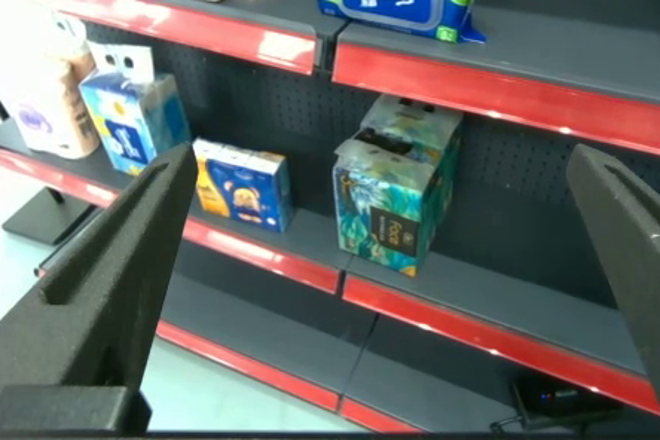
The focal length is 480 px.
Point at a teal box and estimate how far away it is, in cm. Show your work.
Location: (136, 110)
Edges: (98, 130), (179, 96)
Span in pixels = √((179 - 98)² + (130 - 96)²) = 88 px
Actual span ≈ 14.5 cm
Distance from the camera = focal length · actual span / span in pixels = 480 · 14.5 / 88 = 79.1 cm
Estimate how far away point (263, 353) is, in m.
0.960
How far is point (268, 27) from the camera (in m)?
0.494
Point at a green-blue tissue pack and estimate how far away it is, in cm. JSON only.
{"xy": [394, 170], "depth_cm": 62.4}
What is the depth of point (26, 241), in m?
1.238
